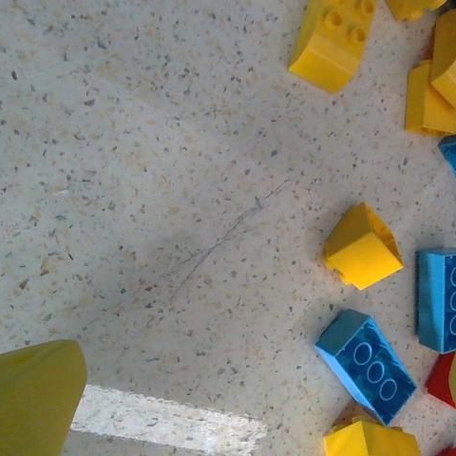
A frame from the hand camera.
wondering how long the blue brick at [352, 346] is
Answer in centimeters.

6.7 centimeters

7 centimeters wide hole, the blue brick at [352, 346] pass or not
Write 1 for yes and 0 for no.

1

